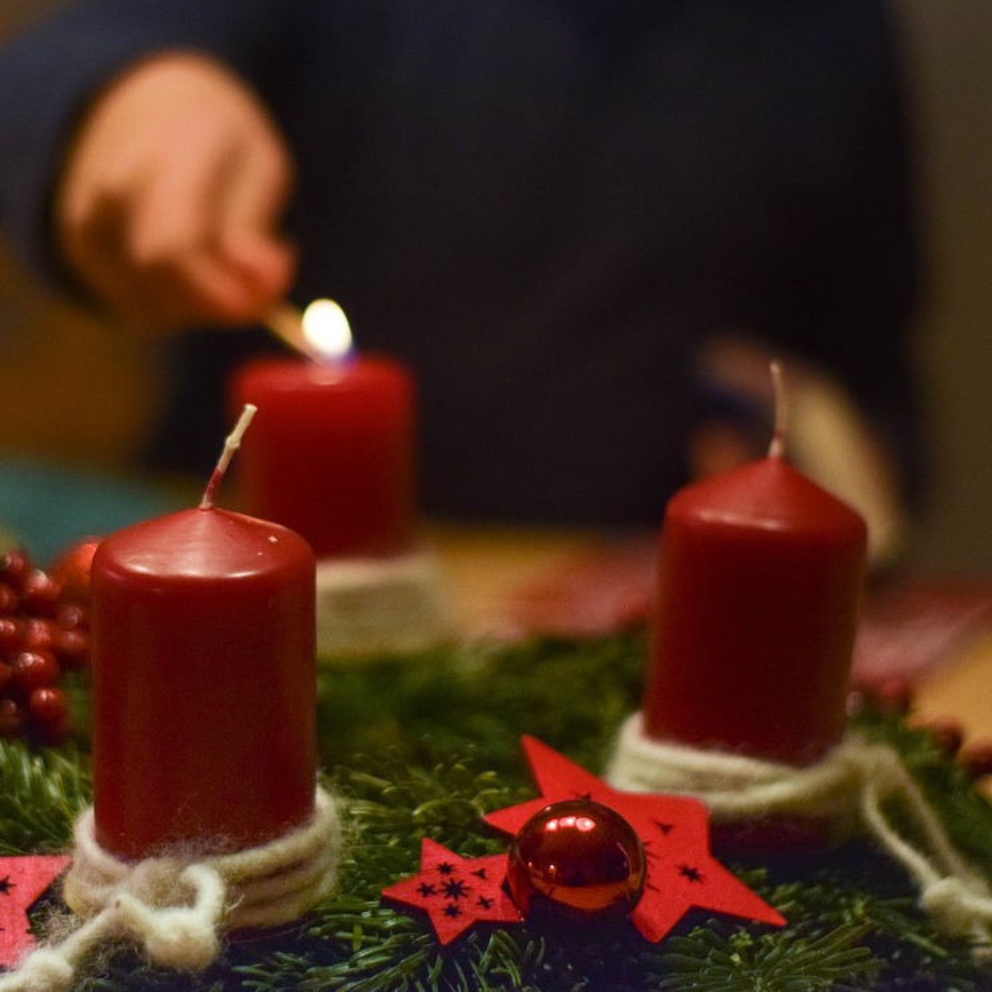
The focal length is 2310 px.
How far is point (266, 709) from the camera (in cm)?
50.9
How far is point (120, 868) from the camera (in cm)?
50.5
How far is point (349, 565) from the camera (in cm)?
73.9
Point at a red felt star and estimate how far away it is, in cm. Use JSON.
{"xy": [662, 844], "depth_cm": 53.1}
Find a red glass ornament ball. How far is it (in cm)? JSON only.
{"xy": [577, 864], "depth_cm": 50.2}
